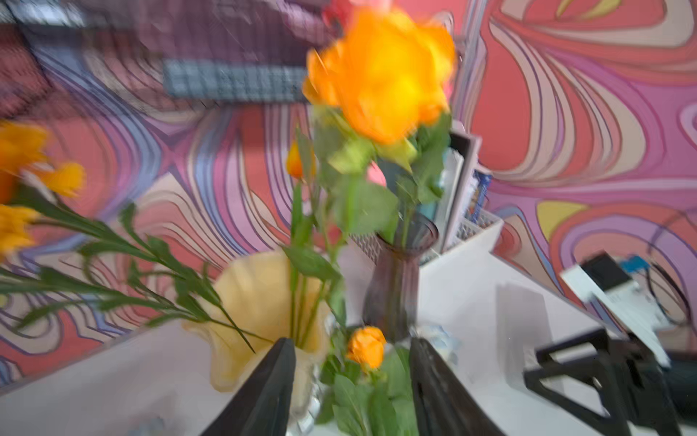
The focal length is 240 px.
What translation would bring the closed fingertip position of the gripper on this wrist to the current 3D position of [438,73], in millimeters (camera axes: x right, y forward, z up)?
(56, 57, 133)

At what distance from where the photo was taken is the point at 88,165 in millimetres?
342

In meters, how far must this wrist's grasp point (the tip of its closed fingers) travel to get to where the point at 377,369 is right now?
0.34

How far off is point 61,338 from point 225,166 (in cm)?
37.3

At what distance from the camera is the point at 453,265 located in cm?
54.3

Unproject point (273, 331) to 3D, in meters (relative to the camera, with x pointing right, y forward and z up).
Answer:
(-0.097, 0.311, -0.140)

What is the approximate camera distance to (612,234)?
1.637ft

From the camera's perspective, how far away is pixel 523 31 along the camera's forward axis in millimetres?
536

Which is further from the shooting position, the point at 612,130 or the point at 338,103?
the point at 612,130

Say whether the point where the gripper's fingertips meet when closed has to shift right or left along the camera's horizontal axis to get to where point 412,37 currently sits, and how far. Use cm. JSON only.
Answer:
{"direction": "right", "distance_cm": 3.8}

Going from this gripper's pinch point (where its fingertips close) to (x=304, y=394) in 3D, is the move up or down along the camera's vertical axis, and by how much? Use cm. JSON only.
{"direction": "down", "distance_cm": 14.4}

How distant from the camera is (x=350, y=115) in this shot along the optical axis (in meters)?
0.17

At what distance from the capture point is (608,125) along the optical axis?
46.5 centimetres

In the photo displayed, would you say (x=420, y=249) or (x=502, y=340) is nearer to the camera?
(x=420, y=249)

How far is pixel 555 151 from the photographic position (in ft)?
1.78

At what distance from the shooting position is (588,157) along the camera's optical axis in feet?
1.64

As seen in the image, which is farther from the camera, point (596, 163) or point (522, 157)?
point (522, 157)

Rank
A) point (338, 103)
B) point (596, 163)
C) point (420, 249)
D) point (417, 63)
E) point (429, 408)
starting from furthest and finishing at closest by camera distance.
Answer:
1. point (596, 163)
2. point (420, 249)
3. point (338, 103)
4. point (417, 63)
5. point (429, 408)

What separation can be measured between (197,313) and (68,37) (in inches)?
13.31

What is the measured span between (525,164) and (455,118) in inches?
8.73

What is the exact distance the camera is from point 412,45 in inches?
5.82

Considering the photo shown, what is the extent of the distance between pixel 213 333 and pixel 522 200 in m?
0.71

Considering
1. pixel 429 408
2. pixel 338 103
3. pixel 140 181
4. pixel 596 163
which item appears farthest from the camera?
pixel 596 163

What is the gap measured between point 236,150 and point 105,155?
177mm

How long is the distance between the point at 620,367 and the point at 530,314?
0.29m

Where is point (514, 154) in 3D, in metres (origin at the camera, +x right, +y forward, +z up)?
(0.417, 0.612, 0.141)

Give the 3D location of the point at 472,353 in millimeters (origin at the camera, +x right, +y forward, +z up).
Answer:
(215, 426, -227)
